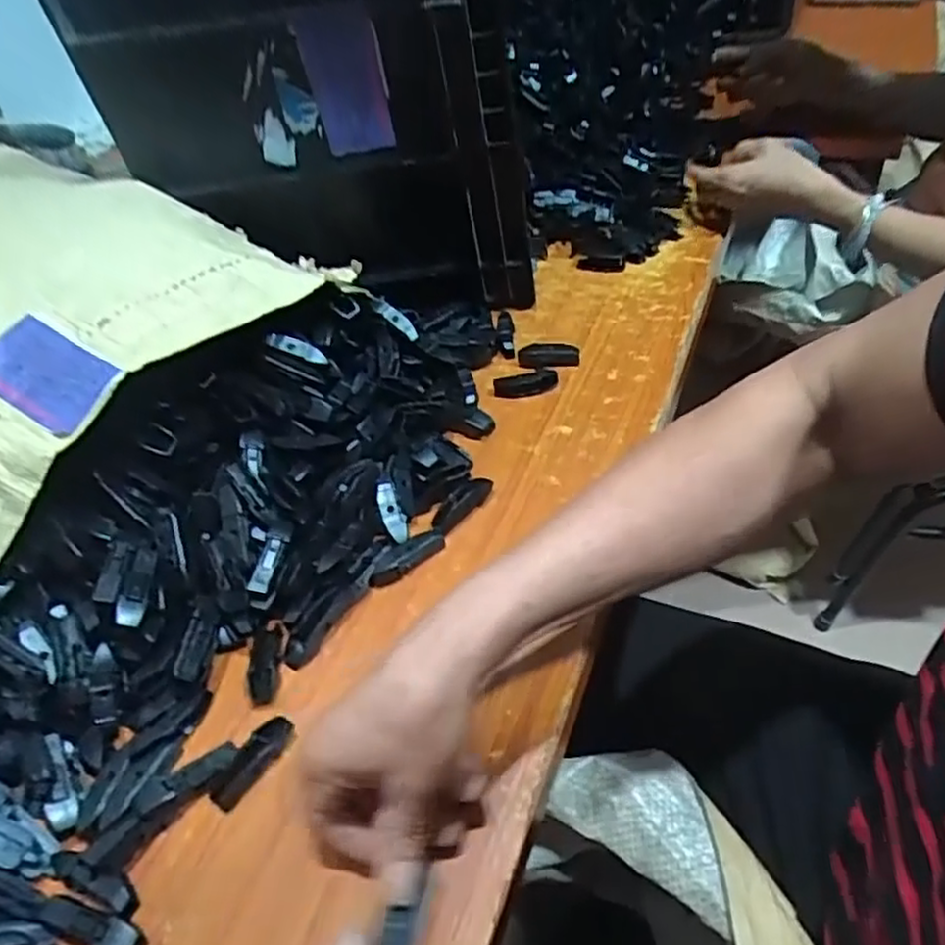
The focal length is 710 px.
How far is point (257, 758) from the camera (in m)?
0.391
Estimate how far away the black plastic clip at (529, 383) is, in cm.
58.9
